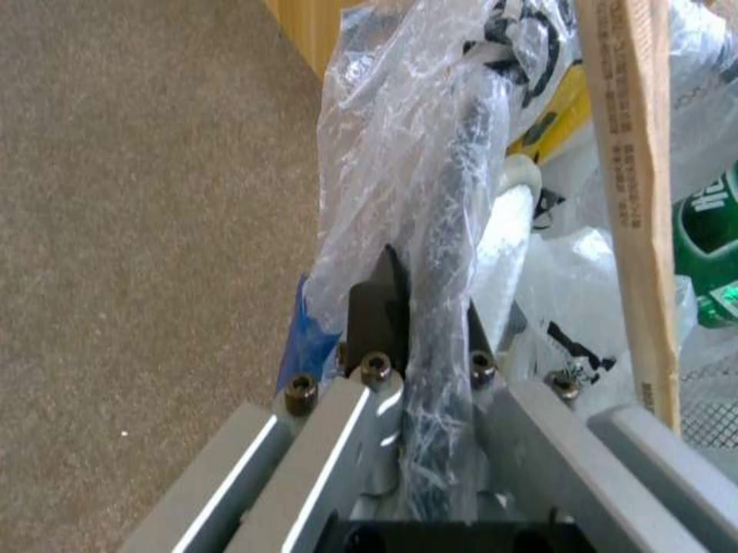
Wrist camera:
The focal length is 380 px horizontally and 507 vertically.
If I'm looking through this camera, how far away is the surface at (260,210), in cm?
42.3 cm
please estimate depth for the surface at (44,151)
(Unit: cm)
42.2 cm
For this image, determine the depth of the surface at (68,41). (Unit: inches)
18.9 in
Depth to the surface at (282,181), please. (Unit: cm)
43.9 cm
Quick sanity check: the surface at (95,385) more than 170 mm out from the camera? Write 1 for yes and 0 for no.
1
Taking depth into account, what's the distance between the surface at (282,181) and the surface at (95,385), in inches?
9.4 in
